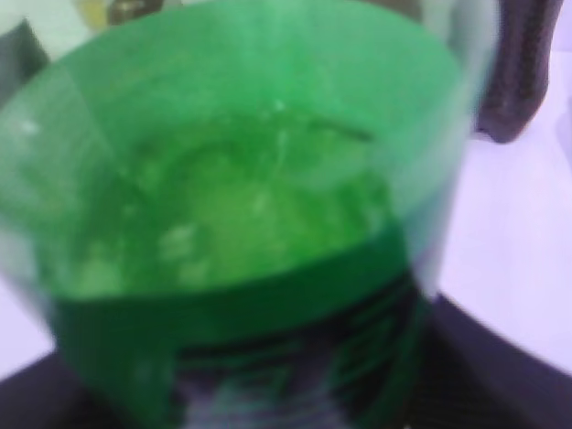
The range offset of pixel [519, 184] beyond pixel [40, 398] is 150 mm.
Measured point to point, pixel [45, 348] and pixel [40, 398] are 136 mm apart.
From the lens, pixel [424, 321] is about 87 mm away.
